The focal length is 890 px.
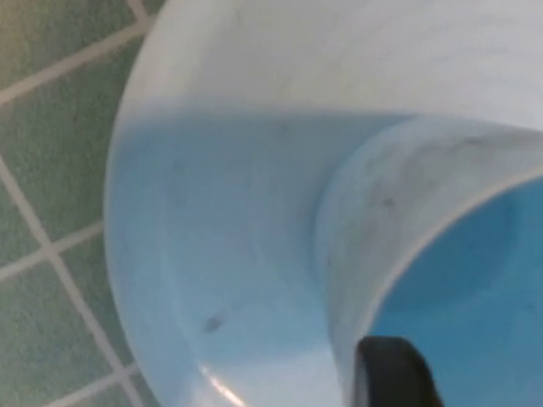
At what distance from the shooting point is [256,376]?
26.9 cm

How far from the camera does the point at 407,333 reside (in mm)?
268

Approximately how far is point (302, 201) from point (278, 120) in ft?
0.082

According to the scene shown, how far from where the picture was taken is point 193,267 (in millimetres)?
259

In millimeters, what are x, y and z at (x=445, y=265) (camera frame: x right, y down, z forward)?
(51, 18, 268)

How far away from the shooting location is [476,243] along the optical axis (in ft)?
0.877

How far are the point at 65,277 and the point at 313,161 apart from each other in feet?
0.269

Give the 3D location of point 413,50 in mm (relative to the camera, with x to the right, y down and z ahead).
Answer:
(40, -43, 254)

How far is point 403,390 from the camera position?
9.8 cm

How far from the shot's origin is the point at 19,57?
0.807 ft

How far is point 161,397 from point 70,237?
0.176 ft

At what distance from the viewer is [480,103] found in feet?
0.859

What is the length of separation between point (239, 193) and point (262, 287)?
29 millimetres

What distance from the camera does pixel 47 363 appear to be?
270mm

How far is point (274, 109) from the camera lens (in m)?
0.253

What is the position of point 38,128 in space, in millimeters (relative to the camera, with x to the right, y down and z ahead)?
(-67, -22, 252)

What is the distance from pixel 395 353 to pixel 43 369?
0.185m

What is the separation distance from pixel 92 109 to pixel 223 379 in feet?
0.292
